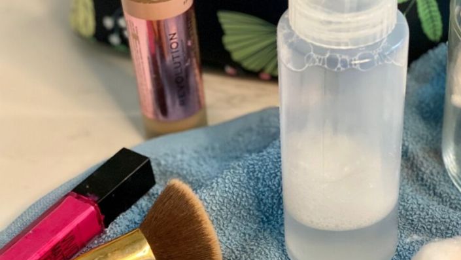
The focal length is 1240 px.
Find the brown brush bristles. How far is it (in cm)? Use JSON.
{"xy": [182, 233], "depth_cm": 47.1}
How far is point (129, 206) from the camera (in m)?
0.515
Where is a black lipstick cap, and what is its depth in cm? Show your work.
Location: (118, 183)
Edges: (94, 201), (148, 160)
Apparent span = sqrt((148 - 94)^2 + (201 - 160)^2) = 68 px
Real span: about 2.8 cm
Distance from the camera = focal length * real span / apparent span = 1240 * 2.8 / 68 = 51.1 cm
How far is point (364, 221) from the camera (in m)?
0.466
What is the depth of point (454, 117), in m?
0.528
